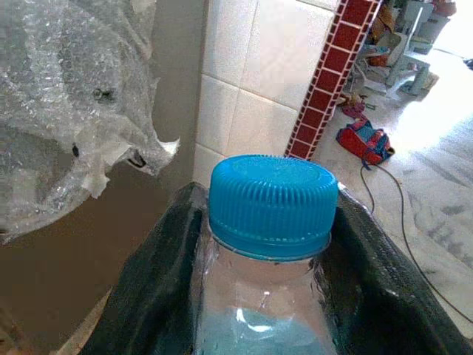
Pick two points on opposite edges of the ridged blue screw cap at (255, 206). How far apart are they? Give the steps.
True span ≈ 2.9 cm
Endpoints: (208, 201), (334, 215)
Apparent span = sqrt((334 - 208)^2 + (215 - 201)^2) = 127 px
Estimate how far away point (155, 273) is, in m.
0.059
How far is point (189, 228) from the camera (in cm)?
6.5
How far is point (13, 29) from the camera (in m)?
0.257
